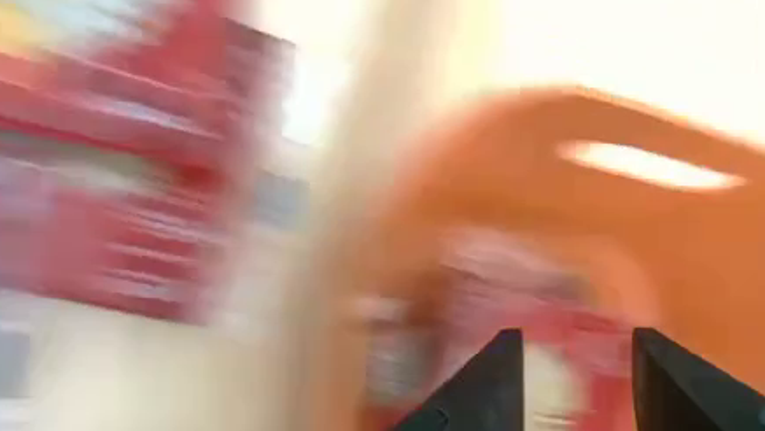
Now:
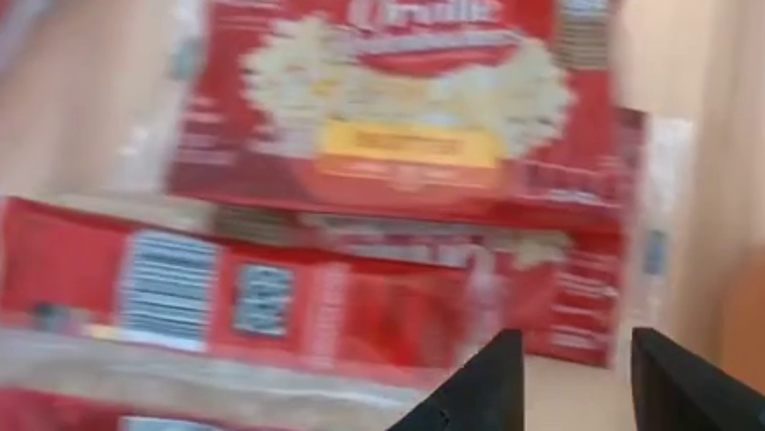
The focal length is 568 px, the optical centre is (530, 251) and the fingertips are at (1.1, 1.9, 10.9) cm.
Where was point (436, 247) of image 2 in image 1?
out of view
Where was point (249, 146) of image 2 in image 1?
out of view
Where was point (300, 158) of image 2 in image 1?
out of view
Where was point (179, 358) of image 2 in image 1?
out of view
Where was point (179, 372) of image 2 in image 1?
out of view
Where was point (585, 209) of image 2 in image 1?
[179, 136]
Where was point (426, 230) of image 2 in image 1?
out of view
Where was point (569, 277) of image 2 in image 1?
[149, 214]
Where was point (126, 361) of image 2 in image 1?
out of view
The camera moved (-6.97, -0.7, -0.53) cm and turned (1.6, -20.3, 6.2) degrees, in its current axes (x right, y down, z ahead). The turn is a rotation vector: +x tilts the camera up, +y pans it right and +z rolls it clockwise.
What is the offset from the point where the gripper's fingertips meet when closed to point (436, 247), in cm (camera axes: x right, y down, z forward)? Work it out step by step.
Same point in image 1: out of view, so can't triangulate
Depth ≈ 21.5 cm
Right of the camera = (x − centre x) × depth ÷ focal length = (436 − 530) × 21.5 ÷ 568 = -3.6 cm
Down from the camera = (y − centre y) × depth ÷ focal length = (247 − 251) × 21.5 ÷ 568 = -0.2 cm
From the fingertips = (right, down, depth) − fingertips = (-3.6, -0.2, 21.5) − (1.1, 1.9, 10.9) = (-4.7, -2.1, 10.6) cm
Between the fingers? no
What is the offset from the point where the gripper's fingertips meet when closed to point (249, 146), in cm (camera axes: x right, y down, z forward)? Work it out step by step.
Same point in image 1: out of view, so can't triangulate
Depth ≈ 20.1 cm
Right of the camera = (x − centre x) × depth ÷ focal length = (249 − 530) × 20.1 ÷ 568 = -9.9 cm
Down from the camera = (y − centre y) × depth ÷ focal length = (146 − 251) × 20.1 ÷ 568 = -3.7 cm
From the fingertips = (right, down, depth) − fingertips = (-9.9, -3.7, 20.1) − (1.1, 1.9, 10.9) = (-11.0, -5.6, 9.2) cm
Between the fingers? no
